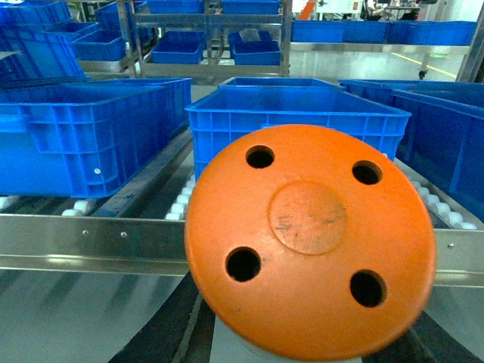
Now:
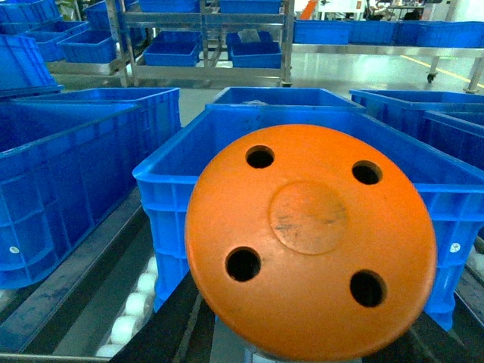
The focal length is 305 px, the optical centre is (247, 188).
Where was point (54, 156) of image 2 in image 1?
[118, 111]
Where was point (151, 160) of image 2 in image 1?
[193, 105]
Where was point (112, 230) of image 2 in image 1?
[154, 170]
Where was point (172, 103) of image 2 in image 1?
[186, 90]
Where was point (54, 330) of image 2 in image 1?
[129, 216]
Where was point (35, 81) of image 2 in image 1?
[69, 72]
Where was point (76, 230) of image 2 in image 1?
[129, 168]
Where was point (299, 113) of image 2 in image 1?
[292, 91]
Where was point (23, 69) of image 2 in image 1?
[60, 61]
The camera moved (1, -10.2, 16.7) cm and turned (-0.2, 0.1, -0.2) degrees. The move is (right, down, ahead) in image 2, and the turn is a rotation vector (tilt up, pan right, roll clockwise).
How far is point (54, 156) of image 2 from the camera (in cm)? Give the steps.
Same point in image 1: (118, 111)
Lens distortion: small
Corrected for the turn = (118, 111) rotated by (0.2, -0.1, 0.2) degrees = (118, 109)
Disparity in x = 118 - 54 = 64 px
Pixels from centre = 118 - 247 = -129 px
Depth = (focal length * move right - pixels from centre * move ahead) / disparity = (305 * 1 - (-129) * 16.7) / 64 = (305 - (-2154.3)) / 64 = 2459.3 / 64 = 38.4 cm
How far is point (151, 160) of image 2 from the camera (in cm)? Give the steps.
Same point in image 1: (193, 105)
Lens distortion: small
Corrected for the turn = (193, 105) rotated by (0.2, -0.1, 0.2) degrees = (193, 104)
Disparity in y = 104 - 160 = -56 px
Pixels from centre = 104 - 188 = -84 px
Depth = (focal length * move down - pixels from centre * move ahead) / disparity = (305 * (-10.2) - (-84) * 16.7) / (-56) = (-3111 - (-1402.8)) / (-56) = -1708.2 / (-56) = 30.5 cm
